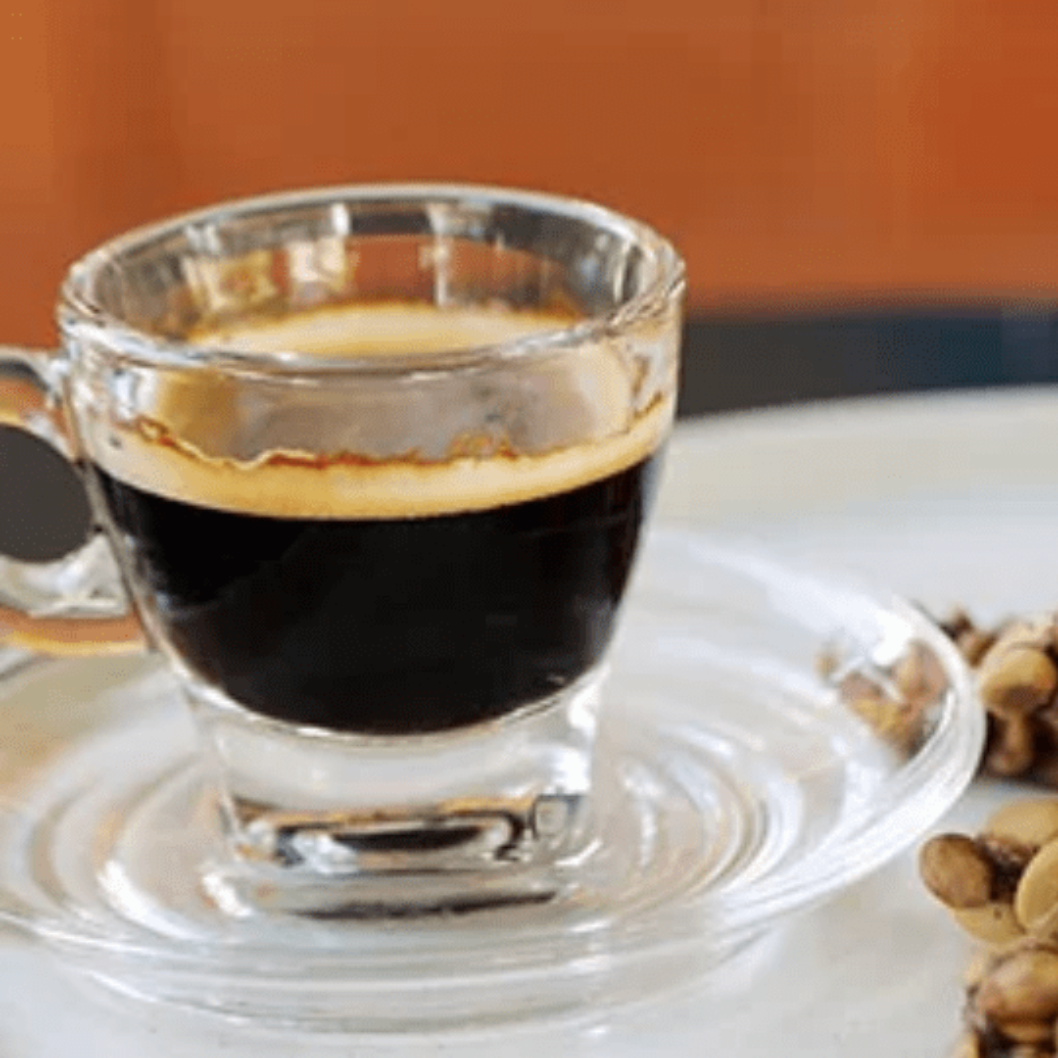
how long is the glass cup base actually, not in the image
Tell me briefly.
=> About 0.038 meters.
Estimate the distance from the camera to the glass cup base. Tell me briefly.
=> Approximately 0.495 meters.
